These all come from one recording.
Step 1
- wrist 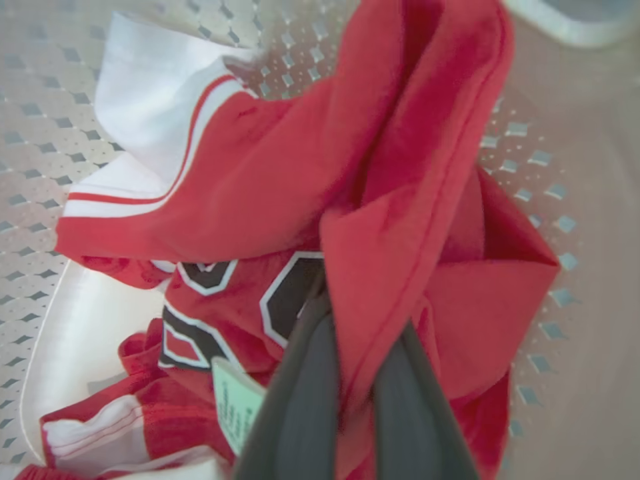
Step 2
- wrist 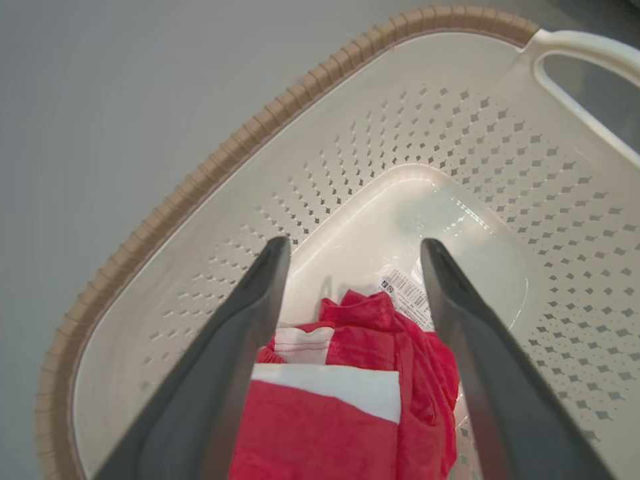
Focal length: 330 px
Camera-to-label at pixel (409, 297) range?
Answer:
roughly 24.6 cm
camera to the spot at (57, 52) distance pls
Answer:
roughly 32.3 cm
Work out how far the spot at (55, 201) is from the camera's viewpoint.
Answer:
roughly 29.9 cm
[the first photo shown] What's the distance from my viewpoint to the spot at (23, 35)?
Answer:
roughly 10.8 cm
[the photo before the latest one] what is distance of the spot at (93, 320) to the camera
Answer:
roughly 19.1 cm
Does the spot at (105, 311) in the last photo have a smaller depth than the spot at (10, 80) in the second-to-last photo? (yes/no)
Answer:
no
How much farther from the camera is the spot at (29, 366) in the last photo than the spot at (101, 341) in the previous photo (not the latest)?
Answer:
8.8 cm
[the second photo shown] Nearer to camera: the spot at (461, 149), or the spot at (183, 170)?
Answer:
the spot at (461, 149)
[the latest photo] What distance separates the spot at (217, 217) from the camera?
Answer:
roughly 16.7 cm
